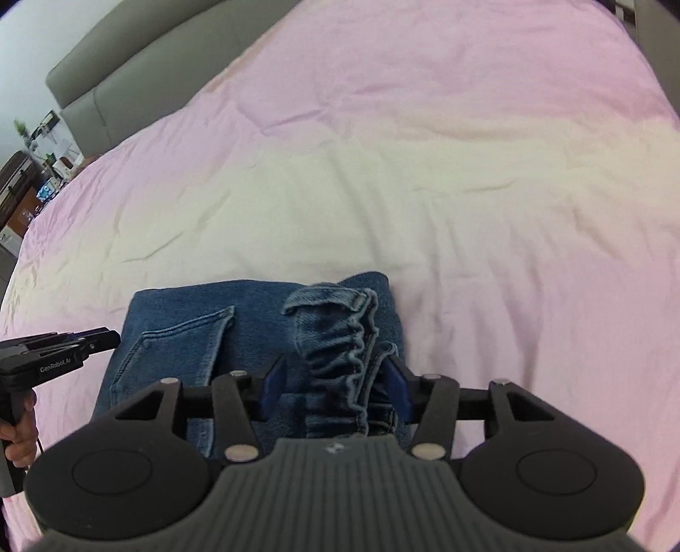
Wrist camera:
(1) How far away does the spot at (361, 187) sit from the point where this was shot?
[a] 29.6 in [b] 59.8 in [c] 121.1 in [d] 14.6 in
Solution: [d]
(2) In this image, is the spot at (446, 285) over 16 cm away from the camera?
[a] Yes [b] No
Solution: [a]
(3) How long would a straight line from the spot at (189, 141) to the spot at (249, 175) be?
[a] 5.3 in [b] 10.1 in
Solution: [b]
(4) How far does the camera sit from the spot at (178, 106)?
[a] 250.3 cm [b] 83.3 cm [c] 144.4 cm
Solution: [b]
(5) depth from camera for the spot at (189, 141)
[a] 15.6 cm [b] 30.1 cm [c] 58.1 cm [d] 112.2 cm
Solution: [c]
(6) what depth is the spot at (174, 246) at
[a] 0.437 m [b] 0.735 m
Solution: [a]
